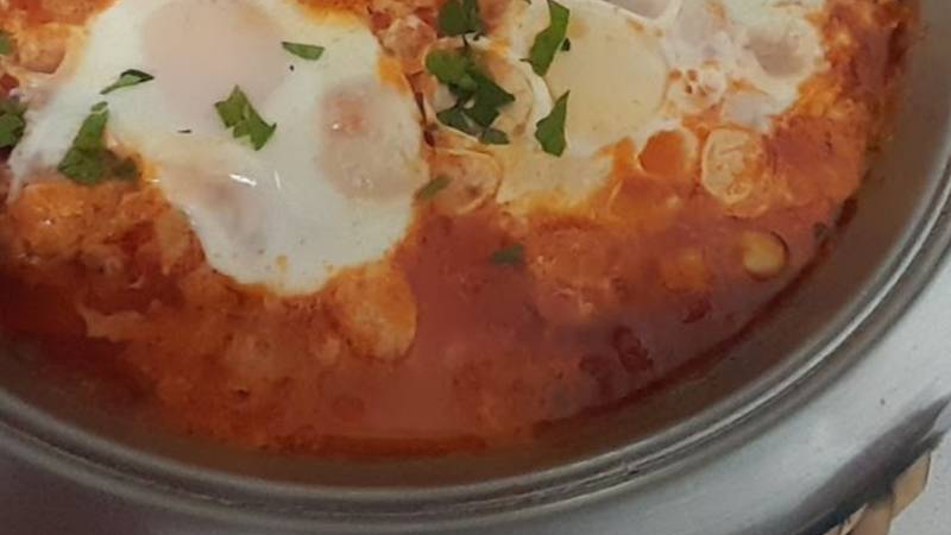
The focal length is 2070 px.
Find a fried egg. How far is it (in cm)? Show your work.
Pixel: (220, 171)
Edges: (75, 51), (411, 196)
Size in the image = √((411 − 75)² + (196 − 51)²) = 366 px
Actual size ≈ 7.8 cm
Distance = focal length × actual size / size in the image = 2070 × 7.8 / 366 = 44.1 cm
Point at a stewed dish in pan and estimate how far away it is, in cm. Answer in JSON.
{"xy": [361, 20], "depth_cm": 45.3}
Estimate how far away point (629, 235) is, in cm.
43.3
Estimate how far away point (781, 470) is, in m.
0.379
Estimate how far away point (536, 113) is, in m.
0.442
